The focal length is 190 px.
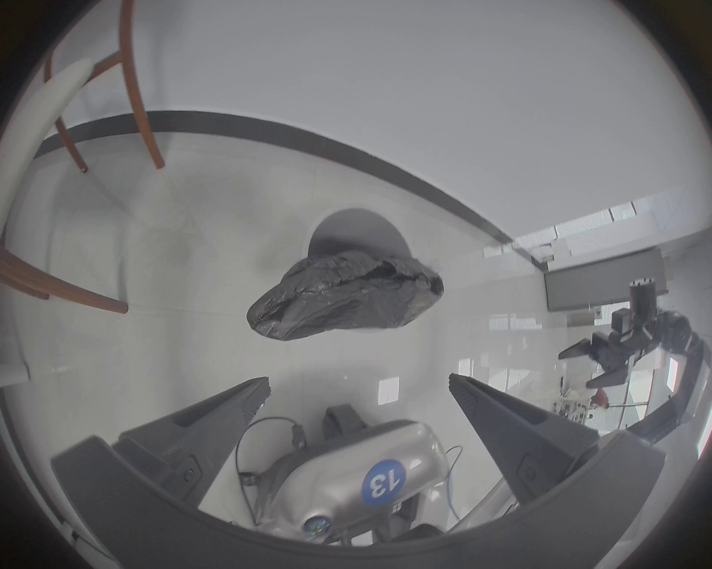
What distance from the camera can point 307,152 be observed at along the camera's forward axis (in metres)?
0.56

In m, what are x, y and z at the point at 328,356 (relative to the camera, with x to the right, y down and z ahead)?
(-0.078, 0.193, 0.505)

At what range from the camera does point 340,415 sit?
0.40 meters

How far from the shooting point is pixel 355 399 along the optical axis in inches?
20.38

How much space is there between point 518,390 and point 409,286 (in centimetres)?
163.1

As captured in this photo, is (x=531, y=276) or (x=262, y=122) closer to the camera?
(x=262, y=122)

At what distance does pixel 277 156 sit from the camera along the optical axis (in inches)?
20.25

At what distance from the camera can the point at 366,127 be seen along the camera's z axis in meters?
0.47

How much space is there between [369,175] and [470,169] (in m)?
0.39

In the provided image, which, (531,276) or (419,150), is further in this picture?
(531,276)

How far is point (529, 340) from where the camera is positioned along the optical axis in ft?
4.35

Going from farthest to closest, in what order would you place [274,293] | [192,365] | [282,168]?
1. [282,168]
2. [192,365]
3. [274,293]

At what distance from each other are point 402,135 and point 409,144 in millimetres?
43

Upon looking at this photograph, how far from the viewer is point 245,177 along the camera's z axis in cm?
46.1

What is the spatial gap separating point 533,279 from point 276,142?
2.48m

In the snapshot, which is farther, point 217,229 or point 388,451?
point 217,229

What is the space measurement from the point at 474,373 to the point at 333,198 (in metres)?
0.99

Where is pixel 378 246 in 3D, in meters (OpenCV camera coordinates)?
(0.045, -0.085, 0.406)

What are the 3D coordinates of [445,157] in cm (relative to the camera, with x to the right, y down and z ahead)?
(30.9, -45.0, 56.0)

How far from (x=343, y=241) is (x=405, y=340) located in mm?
409

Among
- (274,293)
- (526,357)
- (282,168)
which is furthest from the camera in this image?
(526,357)

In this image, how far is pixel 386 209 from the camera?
27.14 inches

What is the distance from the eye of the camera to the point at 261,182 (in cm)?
48.2
